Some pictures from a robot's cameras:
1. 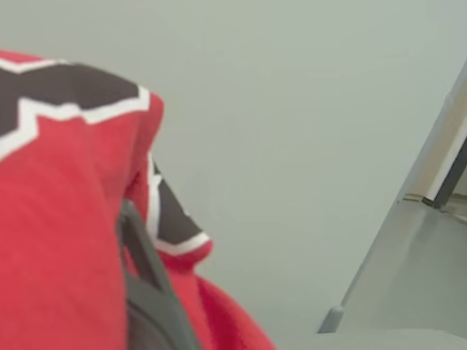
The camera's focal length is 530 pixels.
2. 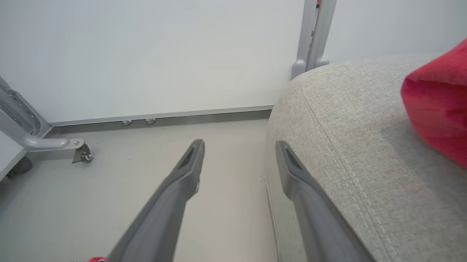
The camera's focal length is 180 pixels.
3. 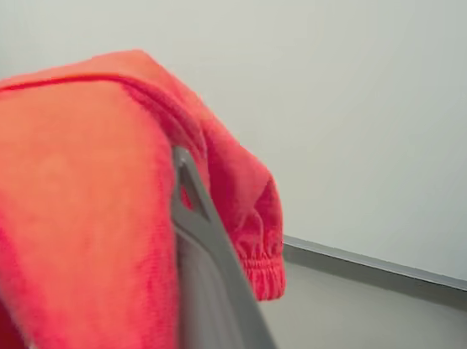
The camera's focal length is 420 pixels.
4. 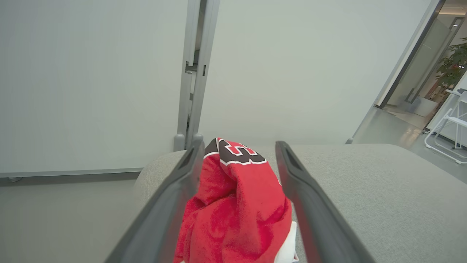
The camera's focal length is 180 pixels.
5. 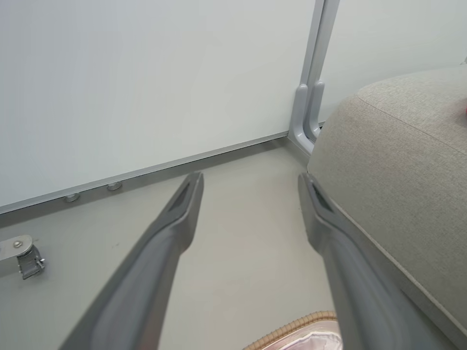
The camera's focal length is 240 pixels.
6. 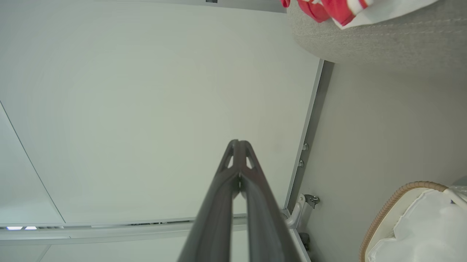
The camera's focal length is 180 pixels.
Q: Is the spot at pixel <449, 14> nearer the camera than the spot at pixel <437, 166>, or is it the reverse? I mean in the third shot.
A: The spot at pixel <449, 14>
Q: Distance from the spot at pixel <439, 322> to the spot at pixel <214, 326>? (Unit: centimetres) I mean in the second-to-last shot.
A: 38.3 centimetres
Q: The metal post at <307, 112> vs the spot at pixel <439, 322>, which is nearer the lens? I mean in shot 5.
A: The spot at pixel <439, 322>
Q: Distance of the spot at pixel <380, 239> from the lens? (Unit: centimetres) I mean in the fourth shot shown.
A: 29.4 centimetres
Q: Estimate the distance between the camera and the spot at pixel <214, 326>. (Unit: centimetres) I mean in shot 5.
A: 43.6 centimetres
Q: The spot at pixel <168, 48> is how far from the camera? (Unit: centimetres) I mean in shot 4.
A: 52.9 centimetres
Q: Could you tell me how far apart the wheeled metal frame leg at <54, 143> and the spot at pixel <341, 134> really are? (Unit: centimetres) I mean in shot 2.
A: 80.8 centimetres
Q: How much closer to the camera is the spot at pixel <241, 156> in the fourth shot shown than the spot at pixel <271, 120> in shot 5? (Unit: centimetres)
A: 51.0 centimetres
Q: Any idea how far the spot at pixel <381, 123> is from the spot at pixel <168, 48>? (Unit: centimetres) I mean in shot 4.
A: 322.3 centimetres
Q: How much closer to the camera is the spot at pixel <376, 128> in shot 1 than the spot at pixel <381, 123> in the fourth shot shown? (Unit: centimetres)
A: 153.5 centimetres
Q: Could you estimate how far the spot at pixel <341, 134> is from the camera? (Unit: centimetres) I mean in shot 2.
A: 17.9 centimetres
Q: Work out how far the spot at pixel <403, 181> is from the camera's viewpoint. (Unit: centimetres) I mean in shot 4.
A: 48.0 centimetres
